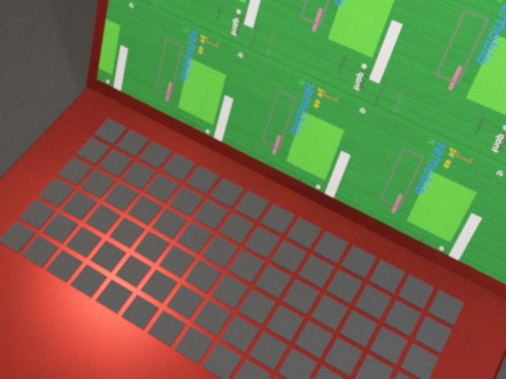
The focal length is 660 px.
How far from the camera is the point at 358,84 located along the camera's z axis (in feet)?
1.24

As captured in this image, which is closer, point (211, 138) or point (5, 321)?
point (5, 321)

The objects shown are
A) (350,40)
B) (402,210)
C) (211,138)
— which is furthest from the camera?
(211,138)

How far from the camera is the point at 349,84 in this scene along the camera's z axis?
381 mm

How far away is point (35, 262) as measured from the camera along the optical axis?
0.40m

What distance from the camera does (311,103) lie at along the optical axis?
15.63 inches

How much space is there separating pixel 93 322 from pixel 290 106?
0.17 metres

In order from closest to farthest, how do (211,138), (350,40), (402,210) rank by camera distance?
1. (350,40)
2. (402,210)
3. (211,138)

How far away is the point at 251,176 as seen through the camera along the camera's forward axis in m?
0.43

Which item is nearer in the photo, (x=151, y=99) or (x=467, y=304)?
(x=467, y=304)

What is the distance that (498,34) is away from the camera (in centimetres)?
33.5

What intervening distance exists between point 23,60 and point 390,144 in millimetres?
291

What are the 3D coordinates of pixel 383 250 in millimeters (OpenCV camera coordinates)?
(81, 38, 405)

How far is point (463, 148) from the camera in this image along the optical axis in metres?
0.36

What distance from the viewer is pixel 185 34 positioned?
0.42 metres

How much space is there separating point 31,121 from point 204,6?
15.9cm

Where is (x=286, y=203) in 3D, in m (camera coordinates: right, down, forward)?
(0.022, 0.009, 0.422)

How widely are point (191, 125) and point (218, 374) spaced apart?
16.7cm

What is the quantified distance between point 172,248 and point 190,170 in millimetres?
58

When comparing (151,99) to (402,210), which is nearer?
(402,210)

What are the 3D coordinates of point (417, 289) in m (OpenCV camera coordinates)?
(0.098, 0.059, 0.391)

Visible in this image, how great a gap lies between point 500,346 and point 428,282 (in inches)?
2.10

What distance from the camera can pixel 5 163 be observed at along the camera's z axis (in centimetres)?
45.4
